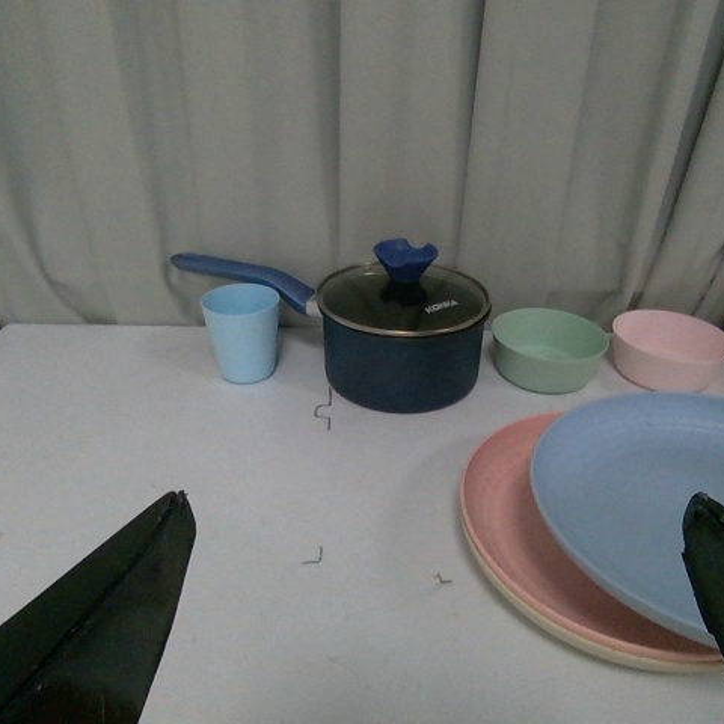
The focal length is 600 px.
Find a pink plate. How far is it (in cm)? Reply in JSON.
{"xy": [509, 498], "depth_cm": 45.1}
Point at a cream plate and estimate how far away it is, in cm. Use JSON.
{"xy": [584, 643], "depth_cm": 34.5}
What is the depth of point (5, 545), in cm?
42.7
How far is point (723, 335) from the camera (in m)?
0.634
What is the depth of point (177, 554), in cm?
9.4
